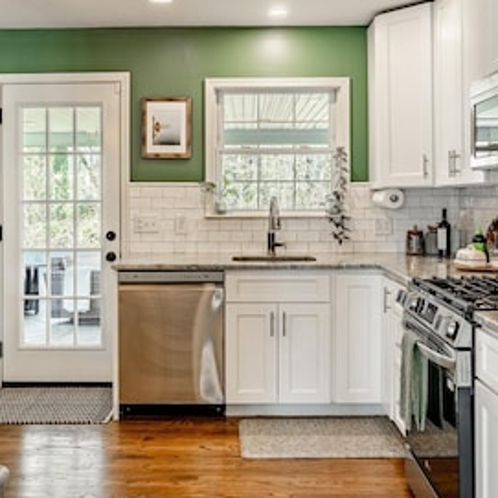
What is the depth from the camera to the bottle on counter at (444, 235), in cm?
406.2
